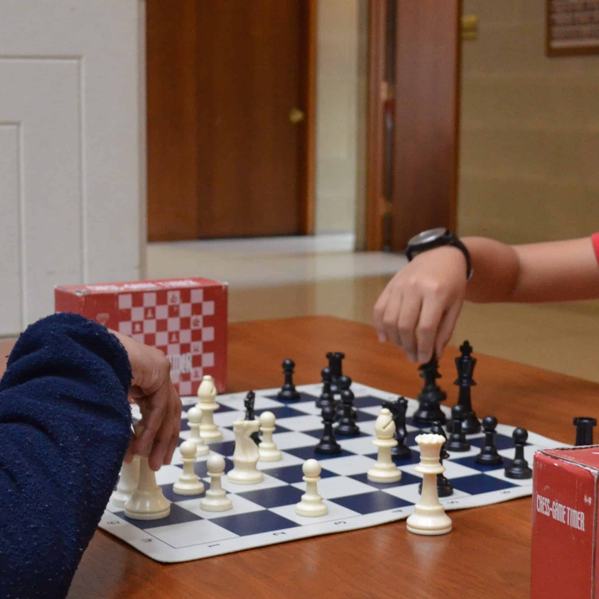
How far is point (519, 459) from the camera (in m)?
1.248
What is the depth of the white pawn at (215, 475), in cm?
112.8
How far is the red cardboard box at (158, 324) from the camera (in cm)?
161.5
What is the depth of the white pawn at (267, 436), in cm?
131.1
